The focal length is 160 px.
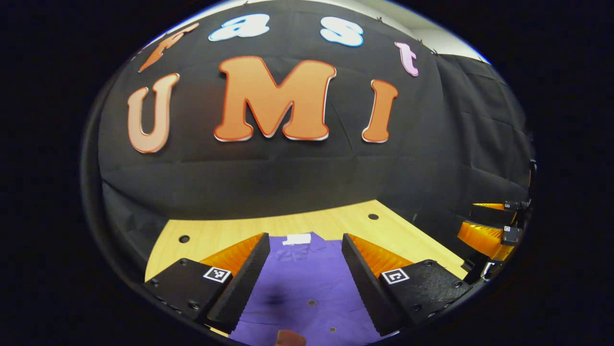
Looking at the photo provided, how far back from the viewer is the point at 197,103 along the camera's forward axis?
34.0cm

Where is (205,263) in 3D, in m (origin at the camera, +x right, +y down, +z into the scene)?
(-0.074, 0.071, 0.077)

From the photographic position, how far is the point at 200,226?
0.555m

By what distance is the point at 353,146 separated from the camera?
58.8cm

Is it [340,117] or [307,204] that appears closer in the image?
[340,117]

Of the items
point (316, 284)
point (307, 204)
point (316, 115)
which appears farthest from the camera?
point (307, 204)

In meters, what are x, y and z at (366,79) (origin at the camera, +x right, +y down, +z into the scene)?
(0.234, -0.428, 0.446)

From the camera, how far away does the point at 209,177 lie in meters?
0.481

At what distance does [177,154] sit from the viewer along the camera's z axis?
39.1 centimetres

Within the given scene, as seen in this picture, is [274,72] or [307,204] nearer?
[274,72]

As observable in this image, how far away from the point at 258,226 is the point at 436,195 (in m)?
0.985

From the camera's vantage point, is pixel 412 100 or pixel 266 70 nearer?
pixel 266 70

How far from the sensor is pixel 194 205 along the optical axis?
1.694 feet

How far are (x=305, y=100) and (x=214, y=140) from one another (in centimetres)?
32.8

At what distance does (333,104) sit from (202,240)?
2.583 feet

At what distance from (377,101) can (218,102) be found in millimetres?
579

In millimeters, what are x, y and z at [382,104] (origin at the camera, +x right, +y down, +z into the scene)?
(312, -341, 510)

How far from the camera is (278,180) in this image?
22.97 inches

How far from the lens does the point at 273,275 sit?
14.64 inches

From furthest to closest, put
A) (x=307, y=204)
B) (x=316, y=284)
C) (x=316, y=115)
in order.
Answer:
(x=307, y=204), (x=316, y=115), (x=316, y=284)

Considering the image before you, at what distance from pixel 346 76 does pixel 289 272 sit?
76.0cm

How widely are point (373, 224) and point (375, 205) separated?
0.608 feet

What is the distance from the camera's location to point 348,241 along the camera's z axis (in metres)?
0.125
